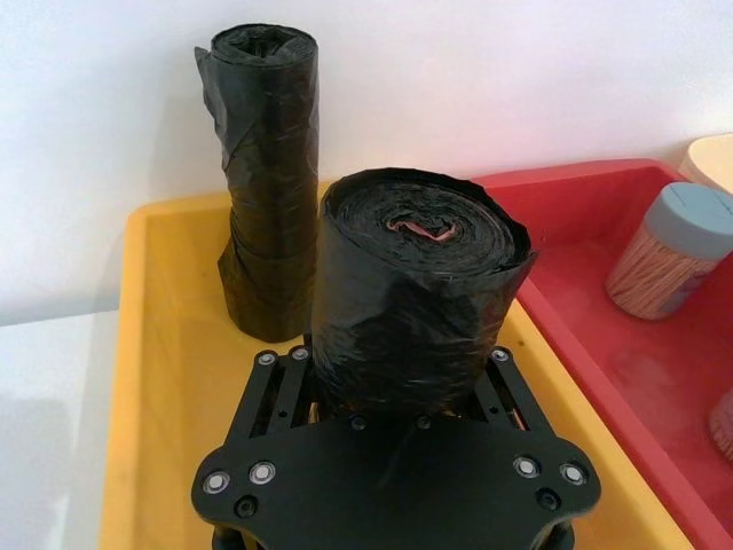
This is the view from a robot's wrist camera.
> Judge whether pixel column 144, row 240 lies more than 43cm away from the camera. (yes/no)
No.
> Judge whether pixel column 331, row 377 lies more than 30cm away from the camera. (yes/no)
No.
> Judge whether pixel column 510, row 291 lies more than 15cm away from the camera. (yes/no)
No.
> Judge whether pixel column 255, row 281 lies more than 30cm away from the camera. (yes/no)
No.
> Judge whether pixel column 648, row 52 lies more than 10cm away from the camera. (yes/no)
Yes.
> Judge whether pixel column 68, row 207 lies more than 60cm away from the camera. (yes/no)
No.
